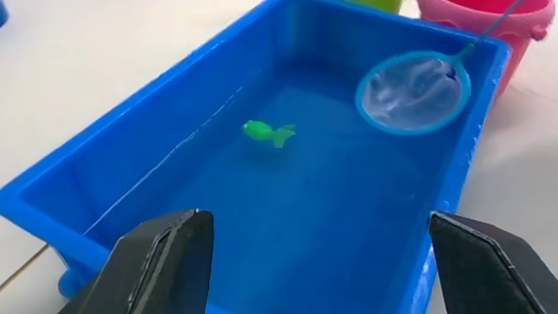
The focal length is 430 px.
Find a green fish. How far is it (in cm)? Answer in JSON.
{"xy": [257, 130], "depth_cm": 30.9}
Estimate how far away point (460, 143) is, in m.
0.232
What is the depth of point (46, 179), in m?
0.199
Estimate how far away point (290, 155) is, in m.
0.301
